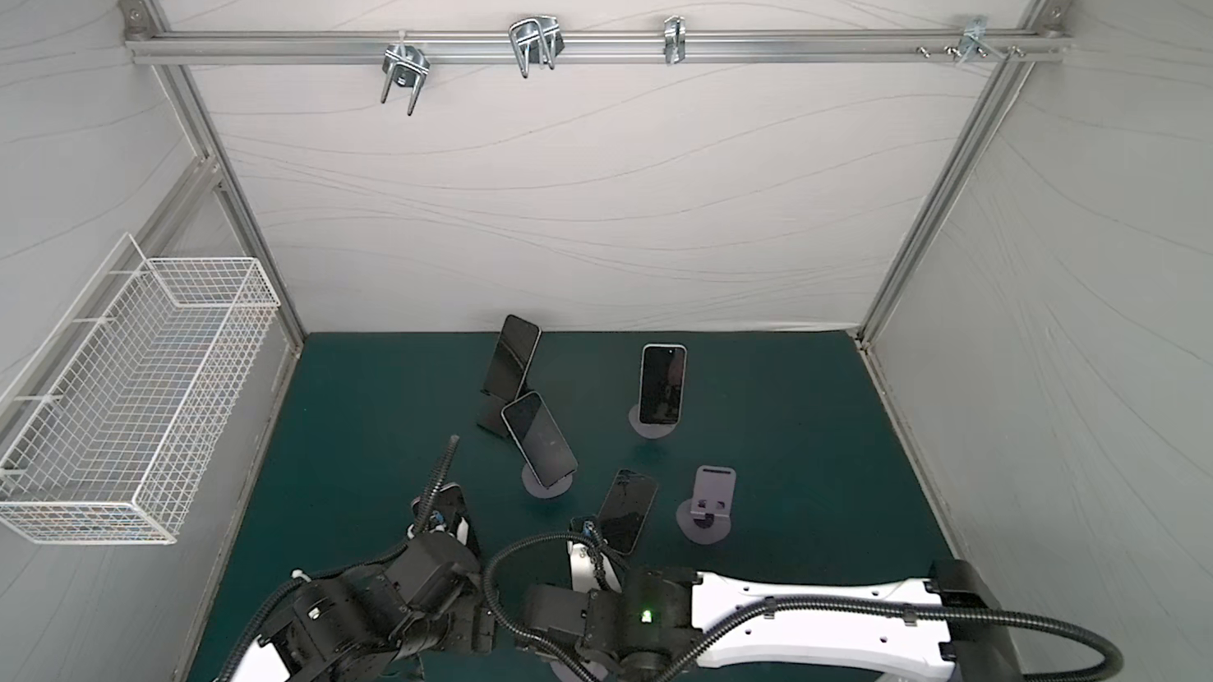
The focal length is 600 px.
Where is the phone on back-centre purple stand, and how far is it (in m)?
(528, 418), 0.948 m
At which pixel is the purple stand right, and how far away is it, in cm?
(706, 518), 91.9 cm
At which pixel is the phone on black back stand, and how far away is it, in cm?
(511, 348), 138.7 cm
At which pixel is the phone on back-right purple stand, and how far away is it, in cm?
(661, 399), 103.7 cm
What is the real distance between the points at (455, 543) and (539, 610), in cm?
10.7
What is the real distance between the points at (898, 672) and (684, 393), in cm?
62.3
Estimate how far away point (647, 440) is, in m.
1.10
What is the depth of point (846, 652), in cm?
43.3
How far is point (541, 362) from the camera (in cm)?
102.5
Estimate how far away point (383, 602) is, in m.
0.53
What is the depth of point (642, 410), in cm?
104.0
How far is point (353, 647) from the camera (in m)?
0.47
